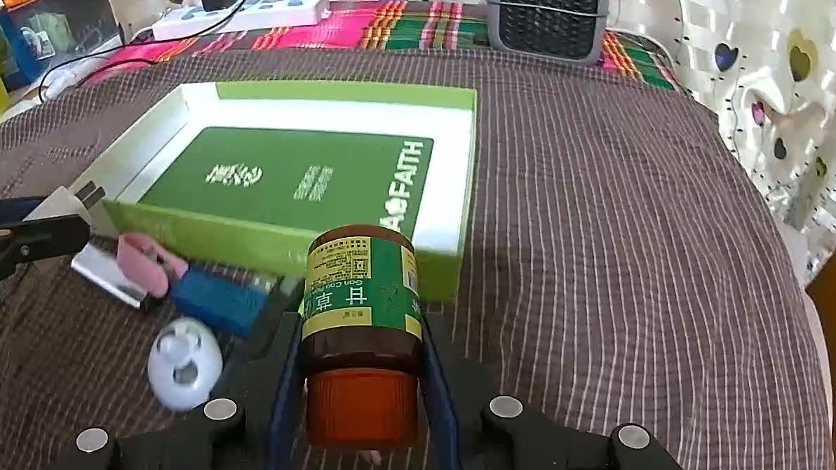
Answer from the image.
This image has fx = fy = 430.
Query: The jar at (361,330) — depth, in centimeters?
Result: 9.9 centimeters
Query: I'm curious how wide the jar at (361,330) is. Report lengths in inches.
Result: 1.2 inches
